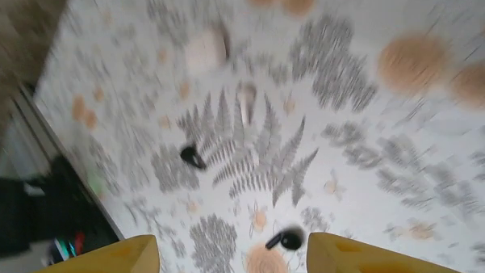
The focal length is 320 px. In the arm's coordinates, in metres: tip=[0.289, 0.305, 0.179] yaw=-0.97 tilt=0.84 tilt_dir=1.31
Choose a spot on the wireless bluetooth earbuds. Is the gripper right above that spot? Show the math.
Wireless bluetooth earbuds: at (285, 240)
Where the gripper would land: (366, 206)
Error right in the picture ≈ -0.063 m
Error up in the picture ≈ -0.027 m
Picture right, in the arm's axes = (cos(yaw), sin(yaw)) = (cos(-0.97), sin(-0.97)) = (0.565, -0.825)
Picture up, in the arm's axes = (-sin(yaw), cos(yaw)) = (0.825, 0.565)
Move = error right × picture right + error up × picture up = -0.063 × (0.565, -0.825) + (-0.027) × (0.825, 0.565) = (-0.058, 0.037) m
Goal = tip + move = (0.289, 0.305) + (-0.058, 0.037) = (0.231, 0.342) m
Distance to move = √((-0.058)² + 0.037²) = 0.069 m
Lined up (within 0.02 m)? 0.069 ≥ 0.02, so no
